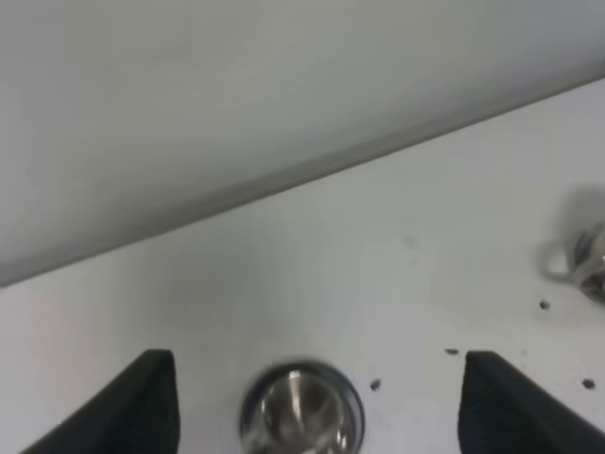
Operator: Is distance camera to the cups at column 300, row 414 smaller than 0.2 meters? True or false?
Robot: false
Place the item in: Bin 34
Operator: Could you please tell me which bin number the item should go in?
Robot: The item should go in bin 34.
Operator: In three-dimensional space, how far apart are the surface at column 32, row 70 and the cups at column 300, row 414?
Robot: 0.309 meters
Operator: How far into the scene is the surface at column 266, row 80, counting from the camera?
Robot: 0.496 meters
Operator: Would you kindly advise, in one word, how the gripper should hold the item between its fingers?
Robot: Gently
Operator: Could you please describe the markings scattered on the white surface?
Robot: Small dark spots
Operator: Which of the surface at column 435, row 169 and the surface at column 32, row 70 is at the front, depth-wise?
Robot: the surface at column 32, row 70
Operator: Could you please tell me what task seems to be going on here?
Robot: The gripper seems to be reaching toward a shiny metal object on a white surface, perhaps to pick it up.
